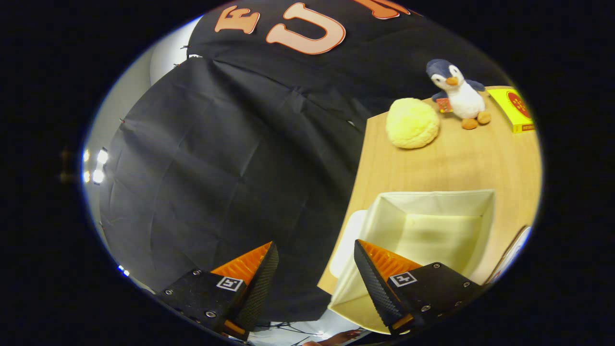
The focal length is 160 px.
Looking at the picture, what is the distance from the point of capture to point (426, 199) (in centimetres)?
19.9

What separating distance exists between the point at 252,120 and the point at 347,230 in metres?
0.759

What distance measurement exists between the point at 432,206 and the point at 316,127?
0.776 metres

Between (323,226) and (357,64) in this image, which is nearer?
(357,64)

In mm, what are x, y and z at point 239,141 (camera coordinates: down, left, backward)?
(-221, 373, -721)

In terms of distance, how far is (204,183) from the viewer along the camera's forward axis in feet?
2.090

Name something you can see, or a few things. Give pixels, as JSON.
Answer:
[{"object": "open storage box", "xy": [485, 211]}]

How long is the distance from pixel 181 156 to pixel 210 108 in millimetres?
338

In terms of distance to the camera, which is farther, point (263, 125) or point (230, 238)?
point (263, 125)

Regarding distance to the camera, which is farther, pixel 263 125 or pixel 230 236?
pixel 263 125

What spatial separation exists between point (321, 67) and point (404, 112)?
52.3cm

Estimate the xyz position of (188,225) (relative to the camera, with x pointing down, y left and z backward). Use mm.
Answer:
(261, 615, -572)

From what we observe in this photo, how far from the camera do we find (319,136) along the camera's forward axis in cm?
87.3

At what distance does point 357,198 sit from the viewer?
49.1 cm

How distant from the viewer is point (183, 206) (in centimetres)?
57.1

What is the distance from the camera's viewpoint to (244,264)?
0.308ft

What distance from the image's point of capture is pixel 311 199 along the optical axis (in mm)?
880

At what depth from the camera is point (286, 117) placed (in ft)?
2.669
